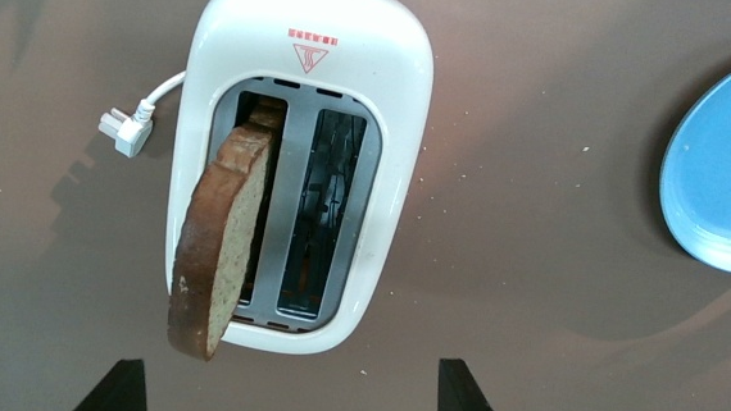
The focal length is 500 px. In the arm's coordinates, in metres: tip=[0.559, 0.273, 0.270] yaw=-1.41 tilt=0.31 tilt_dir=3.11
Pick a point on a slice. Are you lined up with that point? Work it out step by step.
Slice: pixel (213, 254)
Going straight down, the gripper lands at: (319, 207)
Gap right in the picture ≈ -0.039 m
Gap up in the picture ≈ 0.013 m (measured in the arm's xy plane; from this camera angle, the point appears below the landing spot)
Picture right, in the arm's axes = (cos(yaw), sin(yaw)) = (cos(-1.41), sin(-1.41)) = (0.160, -0.987)
Picture up, in the arm's axes = (-sin(yaw), cos(yaw)) = (0.987, 0.160)
Move = gap right × picture right + gap up × picture up = -0.039 × (0.160, -0.987) + 0.013 × (0.987, 0.160) = (0.007, 0.041) m
New position = tip + move = (0.559, 0.273) + (0.007, 0.041) = (0.566, 0.314) m
Distance to move = √(0.007² + 0.041²) = 0.042 m
Lined up (within 0.02 m)? 0.042 ≥ 0.02, so no
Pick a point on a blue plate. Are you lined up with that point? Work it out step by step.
Blue plate: pixel (695, 179)
Going straight down, the gripper lands at: (319, 207)
Gap right in the picture ≈ 0.307 m
Gap up in the picture ≈ -0.044 m (measured in the arm's xy plane; from this camera angle, the point appears above the landing spot)
Picture right, in the arm's axes = (cos(yaw), sin(yaw)) = (cos(-1.41), sin(-1.41)) = (0.160, -0.987)
Picture up, in the arm's axes = (-sin(yaw), cos(yaw)) = (0.987, 0.160)
Move = gap right × picture right + gap up × picture up = 0.307 × (0.160, -0.987) + (-0.044) × (0.987, 0.160) = (0.006, -0.310) m
New position = tip + move = (0.559, 0.273) + (0.006, -0.310) = (0.565, -0.037) m
Distance to move = √(0.006² + (-0.310)²) = 0.310 m
Lined up (within 0.02 m)? 0.310 ≥ 0.02, so no
